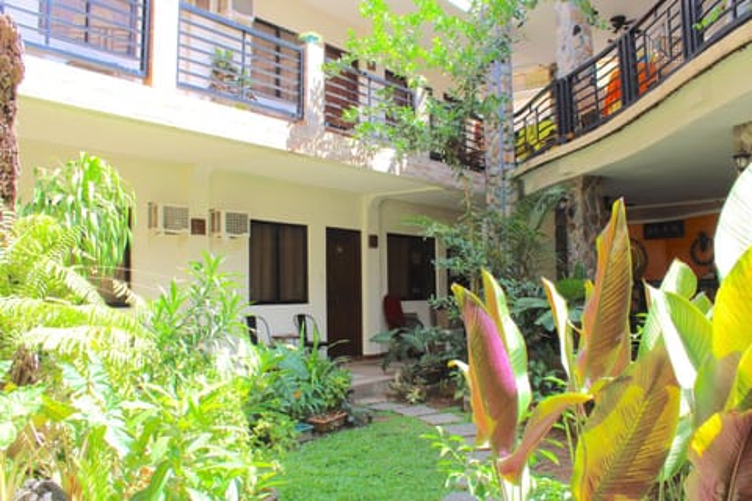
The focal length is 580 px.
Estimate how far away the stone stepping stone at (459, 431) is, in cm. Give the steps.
Edges: (443, 427), (475, 431)
Real span ≈ 33.6 cm
Apparent span = √((475 - 443)² + (431 - 427)²) = 32 px
Depth = focal length × real span / apparent span = 580 × 33.6 / 32 = 609.0 cm
